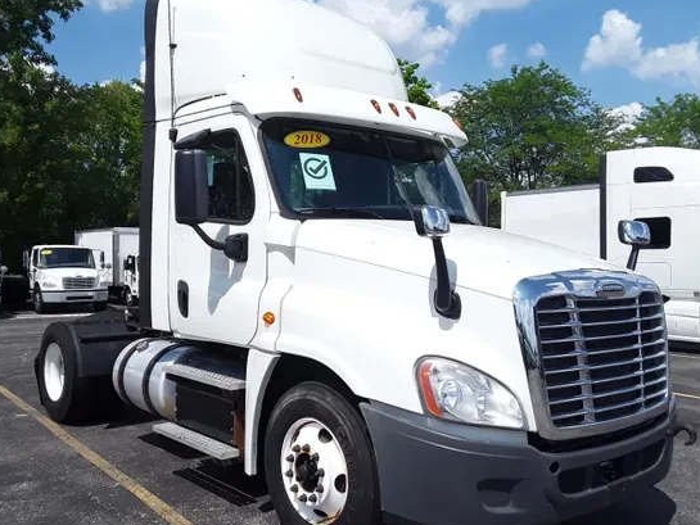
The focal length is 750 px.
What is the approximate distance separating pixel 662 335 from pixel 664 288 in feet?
34.1

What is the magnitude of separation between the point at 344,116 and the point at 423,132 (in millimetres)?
718

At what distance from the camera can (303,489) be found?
4136 millimetres

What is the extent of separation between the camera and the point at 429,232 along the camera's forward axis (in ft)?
11.9

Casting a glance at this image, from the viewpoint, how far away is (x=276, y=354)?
4.40 m

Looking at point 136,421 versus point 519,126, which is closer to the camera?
point 136,421

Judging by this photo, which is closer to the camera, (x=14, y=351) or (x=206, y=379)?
(x=206, y=379)

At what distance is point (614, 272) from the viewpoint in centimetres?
414

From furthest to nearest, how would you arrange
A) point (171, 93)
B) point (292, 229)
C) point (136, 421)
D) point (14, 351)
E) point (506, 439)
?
point (14, 351) → point (136, 421) → point (171, 93) → point (292, 229) → point (506, 439)

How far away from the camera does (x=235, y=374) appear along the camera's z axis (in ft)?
16.5

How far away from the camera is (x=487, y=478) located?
3.48 meters

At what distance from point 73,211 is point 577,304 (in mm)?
33538

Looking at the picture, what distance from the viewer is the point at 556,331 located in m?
3.68

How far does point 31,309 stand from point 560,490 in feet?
81.8

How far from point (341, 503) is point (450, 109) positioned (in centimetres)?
3573

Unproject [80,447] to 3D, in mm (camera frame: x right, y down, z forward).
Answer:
(-2379, 1631, 6448)

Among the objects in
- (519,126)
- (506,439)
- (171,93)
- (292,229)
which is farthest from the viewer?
(519,126)

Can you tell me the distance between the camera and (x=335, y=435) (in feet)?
12.8

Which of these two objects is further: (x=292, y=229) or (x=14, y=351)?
(x=14, y=351)

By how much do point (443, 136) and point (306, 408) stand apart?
2412 mm

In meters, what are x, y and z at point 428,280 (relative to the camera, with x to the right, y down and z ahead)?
(0.40, 0.09, 3.82)

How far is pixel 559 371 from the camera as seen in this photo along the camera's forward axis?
3.66 metres

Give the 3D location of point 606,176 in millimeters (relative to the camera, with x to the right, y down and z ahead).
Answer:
(4846, -1622, 14398)
